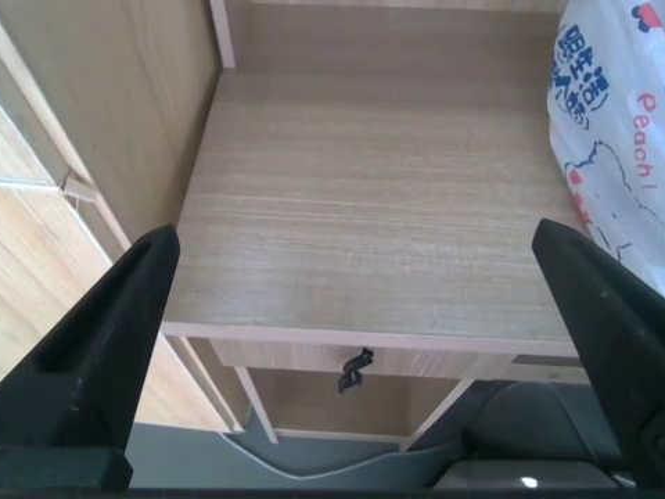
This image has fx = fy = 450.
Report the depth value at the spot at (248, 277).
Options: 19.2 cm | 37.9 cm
37.9 cm
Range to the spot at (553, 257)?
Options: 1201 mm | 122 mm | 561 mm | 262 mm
122 mm
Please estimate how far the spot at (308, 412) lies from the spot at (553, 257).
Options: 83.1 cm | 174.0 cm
83.1 cm
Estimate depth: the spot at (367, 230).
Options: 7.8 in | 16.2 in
16.2 in
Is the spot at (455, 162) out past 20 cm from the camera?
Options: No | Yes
Yes
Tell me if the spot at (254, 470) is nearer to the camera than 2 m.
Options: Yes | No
Yes
